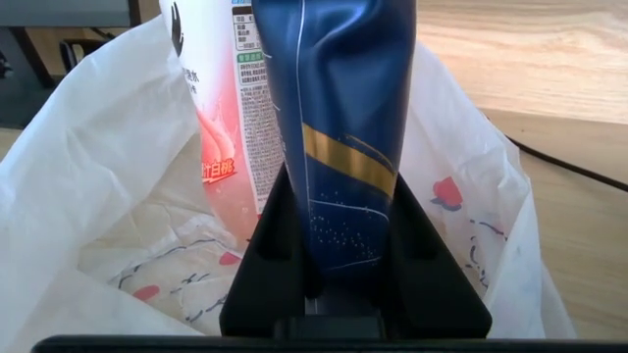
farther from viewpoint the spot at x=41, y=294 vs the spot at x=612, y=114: The spot at x=612, y=114.
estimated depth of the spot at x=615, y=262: 0.174 m.
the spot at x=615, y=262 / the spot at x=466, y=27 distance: 0.258 m.
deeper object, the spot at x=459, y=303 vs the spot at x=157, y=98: The spot at x=157, y=98.
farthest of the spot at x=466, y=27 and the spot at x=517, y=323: The spot at x=466, y=27.
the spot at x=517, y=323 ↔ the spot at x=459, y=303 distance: 0.074 m.
